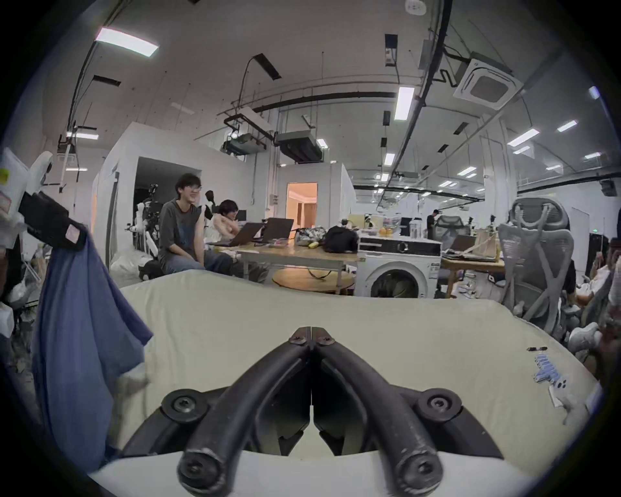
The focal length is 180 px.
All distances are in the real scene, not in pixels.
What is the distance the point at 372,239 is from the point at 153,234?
3030 millimetres

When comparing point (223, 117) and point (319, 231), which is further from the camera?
point (223, 117)

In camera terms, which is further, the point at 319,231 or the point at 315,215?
the point at 315,215

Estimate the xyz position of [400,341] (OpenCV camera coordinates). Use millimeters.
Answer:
(281, 287, 481)

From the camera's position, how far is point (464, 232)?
1.73 meters

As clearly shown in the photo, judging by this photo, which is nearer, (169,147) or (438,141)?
(169,147)

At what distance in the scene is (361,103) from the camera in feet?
15.79

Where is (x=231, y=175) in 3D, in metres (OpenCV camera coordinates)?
(-2.527, -2.342, 5.279)

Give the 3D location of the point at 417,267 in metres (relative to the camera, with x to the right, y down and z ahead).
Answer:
(0.704, 0.121, 1.080)

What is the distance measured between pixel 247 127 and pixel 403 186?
22.973 ft

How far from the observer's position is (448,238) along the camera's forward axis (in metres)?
1.93

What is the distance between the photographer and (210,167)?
443.6 cm

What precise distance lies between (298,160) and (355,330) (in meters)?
6.21

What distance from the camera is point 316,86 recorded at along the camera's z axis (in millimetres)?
3216

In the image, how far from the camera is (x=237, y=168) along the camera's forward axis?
5480 mm

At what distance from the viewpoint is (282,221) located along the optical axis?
1.53m

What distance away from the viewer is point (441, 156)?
655.7 cm

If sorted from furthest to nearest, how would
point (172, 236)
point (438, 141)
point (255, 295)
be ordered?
1. point (438, 141)
2. point (172, 236)
3. point (255, 295)

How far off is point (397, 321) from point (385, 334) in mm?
117

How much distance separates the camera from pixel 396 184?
761.8 centimetres

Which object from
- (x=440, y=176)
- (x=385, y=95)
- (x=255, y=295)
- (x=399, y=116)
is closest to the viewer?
(x=255, y=295)

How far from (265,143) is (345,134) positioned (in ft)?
11.89

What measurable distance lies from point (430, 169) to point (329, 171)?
525.9 centimetres
